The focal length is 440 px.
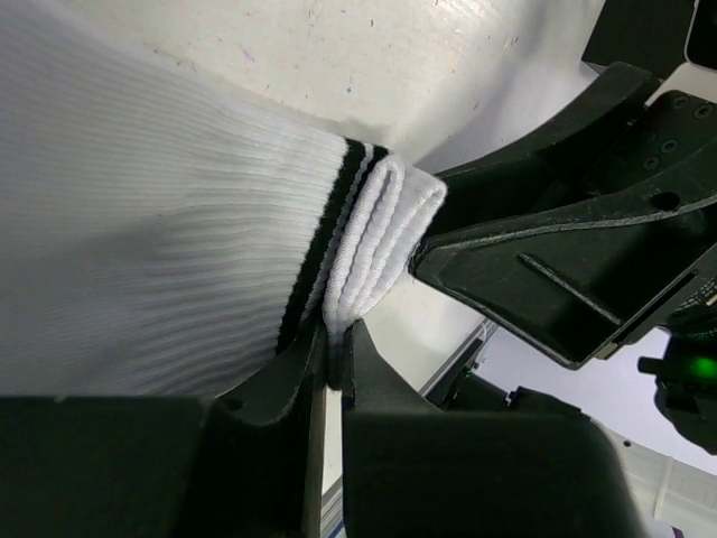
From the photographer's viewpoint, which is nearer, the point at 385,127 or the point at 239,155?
the point at 239,155

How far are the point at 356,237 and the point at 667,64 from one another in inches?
14.18

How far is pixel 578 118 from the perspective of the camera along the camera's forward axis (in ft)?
0.571

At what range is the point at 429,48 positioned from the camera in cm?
14.4

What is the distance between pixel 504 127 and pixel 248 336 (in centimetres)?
21.3

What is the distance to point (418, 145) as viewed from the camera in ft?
0.558

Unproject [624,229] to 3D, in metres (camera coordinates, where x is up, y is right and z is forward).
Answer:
(0.014, 0.088, 0.143)

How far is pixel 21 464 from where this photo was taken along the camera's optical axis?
0.031 m

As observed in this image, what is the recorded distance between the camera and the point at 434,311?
321 millimetres

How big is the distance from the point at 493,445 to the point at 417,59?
0.136 m

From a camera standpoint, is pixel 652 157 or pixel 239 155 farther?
pixel 652 157

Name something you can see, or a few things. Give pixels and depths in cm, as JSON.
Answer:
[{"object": "cuff", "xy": [169, 214], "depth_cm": 8.5}]

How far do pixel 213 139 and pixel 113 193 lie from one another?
0.022 meters

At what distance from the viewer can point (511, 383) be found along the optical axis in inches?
31.89

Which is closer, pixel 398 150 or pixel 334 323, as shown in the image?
pixel 334 323

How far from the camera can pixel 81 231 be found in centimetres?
7.2

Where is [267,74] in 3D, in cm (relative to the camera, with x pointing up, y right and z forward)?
(4.1, -1.9, 9.1)

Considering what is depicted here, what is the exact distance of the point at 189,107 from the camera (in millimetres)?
79
